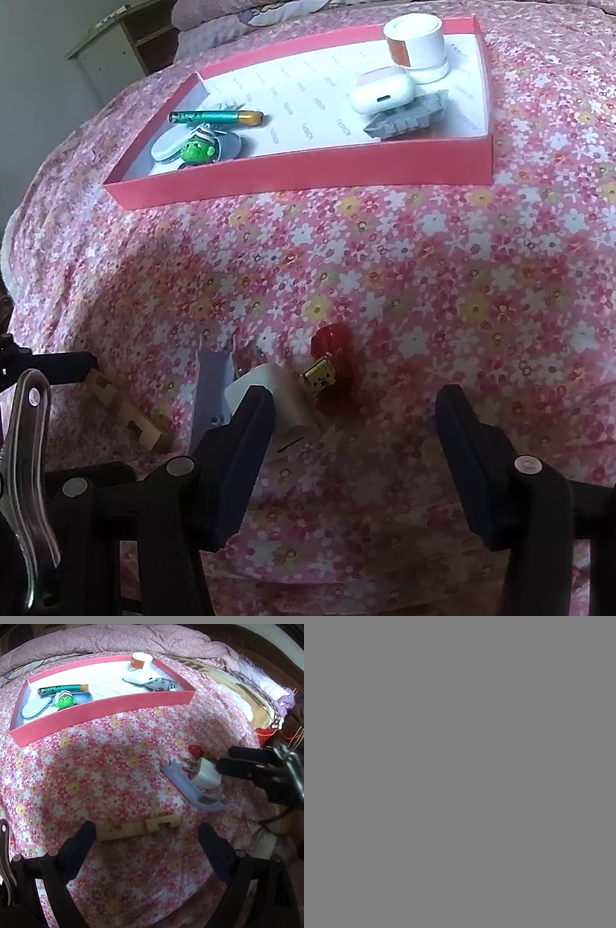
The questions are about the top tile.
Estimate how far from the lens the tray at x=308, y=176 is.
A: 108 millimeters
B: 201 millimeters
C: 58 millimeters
B
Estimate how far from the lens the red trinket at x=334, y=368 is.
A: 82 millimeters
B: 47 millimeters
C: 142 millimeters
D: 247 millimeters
C
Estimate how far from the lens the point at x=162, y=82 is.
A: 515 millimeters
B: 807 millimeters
A
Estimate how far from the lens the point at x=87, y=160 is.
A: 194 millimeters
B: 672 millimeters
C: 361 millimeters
C
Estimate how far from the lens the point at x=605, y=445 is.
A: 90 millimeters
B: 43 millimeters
A
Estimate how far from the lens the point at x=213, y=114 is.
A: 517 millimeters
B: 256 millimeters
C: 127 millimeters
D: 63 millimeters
B
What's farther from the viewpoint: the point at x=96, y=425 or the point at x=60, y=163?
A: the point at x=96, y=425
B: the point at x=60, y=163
B
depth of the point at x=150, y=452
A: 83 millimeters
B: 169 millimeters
B
